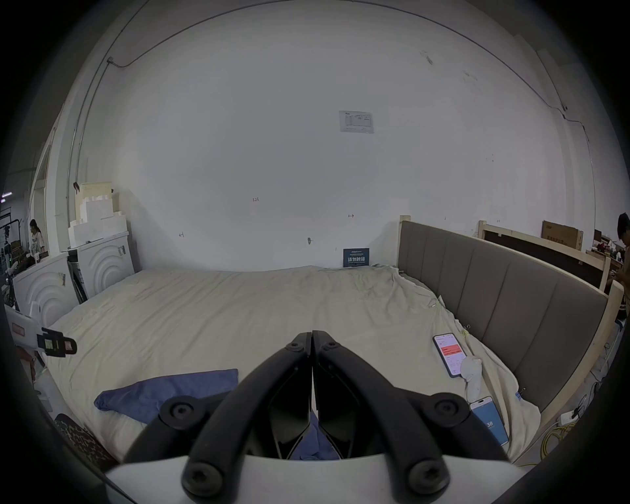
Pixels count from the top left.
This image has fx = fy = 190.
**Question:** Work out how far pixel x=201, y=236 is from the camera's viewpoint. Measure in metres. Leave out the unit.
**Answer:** 1.192

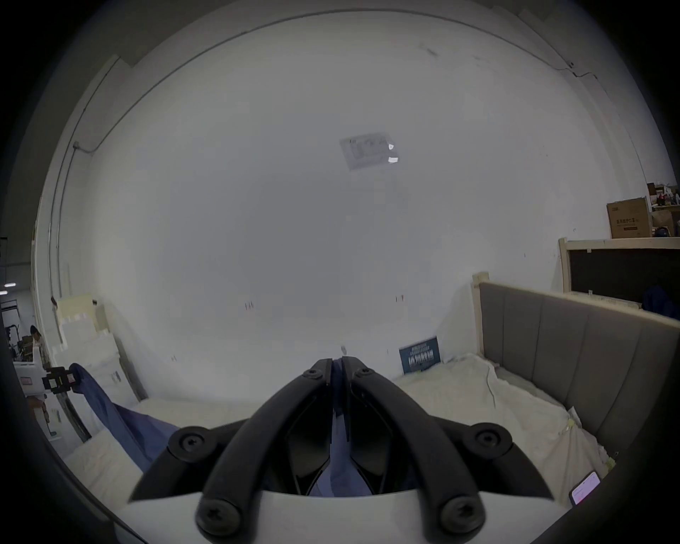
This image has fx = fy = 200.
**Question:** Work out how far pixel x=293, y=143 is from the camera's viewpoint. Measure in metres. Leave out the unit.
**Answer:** 0.752

